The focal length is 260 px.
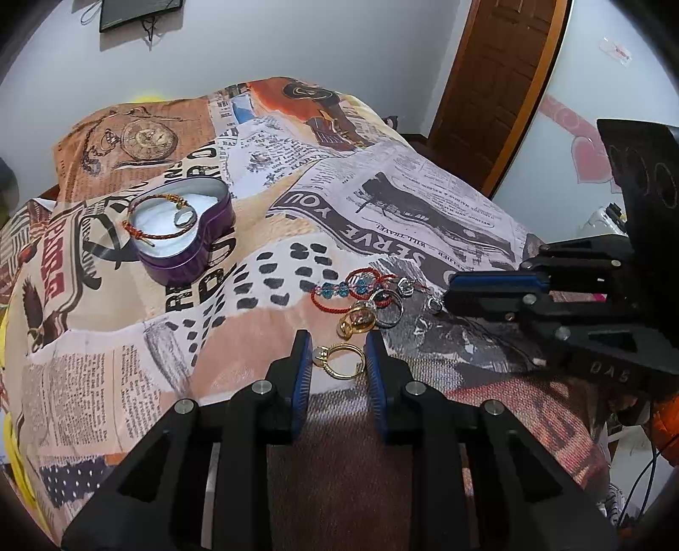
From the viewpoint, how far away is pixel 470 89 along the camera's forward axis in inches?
55.25

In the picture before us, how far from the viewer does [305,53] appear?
3.413 feet

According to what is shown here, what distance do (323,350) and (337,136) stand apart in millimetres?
451

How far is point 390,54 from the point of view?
4.105 feet

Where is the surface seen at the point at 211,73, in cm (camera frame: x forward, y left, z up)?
(87.8, 63.2, 98.0)

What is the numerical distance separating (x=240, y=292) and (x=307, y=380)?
0.069 m

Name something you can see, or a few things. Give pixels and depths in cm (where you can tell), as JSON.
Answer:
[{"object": "printed bedspread", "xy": [425, 221], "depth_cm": 22.5}, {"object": "gold ring", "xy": [342, 360]}, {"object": "cord bracelet", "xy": [157, 216]}, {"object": "purple heart-shaped tin", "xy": [187, 235], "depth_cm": 17.1}]

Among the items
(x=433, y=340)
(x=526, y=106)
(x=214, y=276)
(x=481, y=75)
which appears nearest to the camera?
(x=433, y=340)

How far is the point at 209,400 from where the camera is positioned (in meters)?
0.098

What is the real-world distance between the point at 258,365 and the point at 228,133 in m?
0.356

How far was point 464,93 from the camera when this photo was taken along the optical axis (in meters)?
1.461

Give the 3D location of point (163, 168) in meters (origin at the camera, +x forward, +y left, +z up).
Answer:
(0.369, 0.323, 0.193)

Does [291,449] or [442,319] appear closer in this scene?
[291,449]

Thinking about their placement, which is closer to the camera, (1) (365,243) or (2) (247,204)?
(1) (365,243)

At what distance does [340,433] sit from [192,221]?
183mm

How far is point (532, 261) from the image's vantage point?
0.408ft

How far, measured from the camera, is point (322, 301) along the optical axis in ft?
0.476

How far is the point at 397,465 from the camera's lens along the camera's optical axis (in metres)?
0.079
